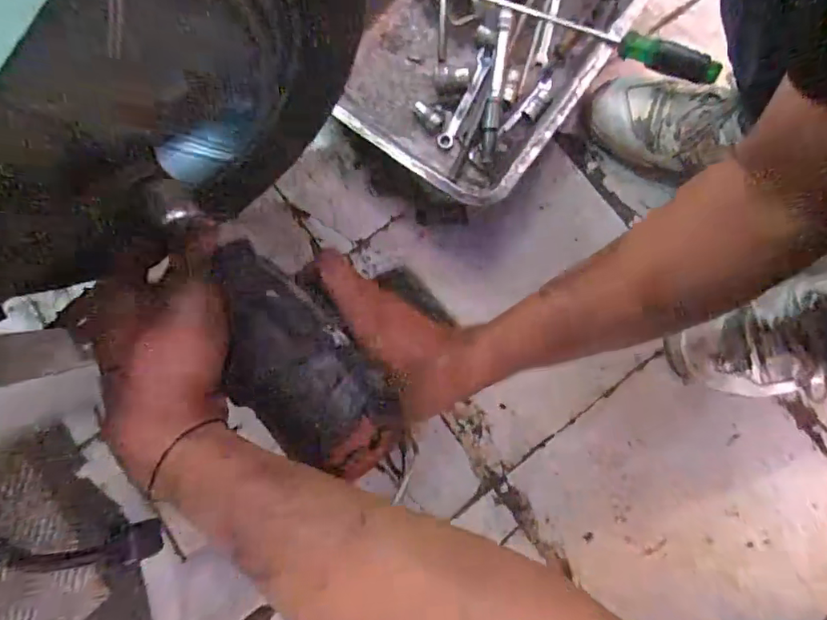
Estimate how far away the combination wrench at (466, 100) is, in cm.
62.0
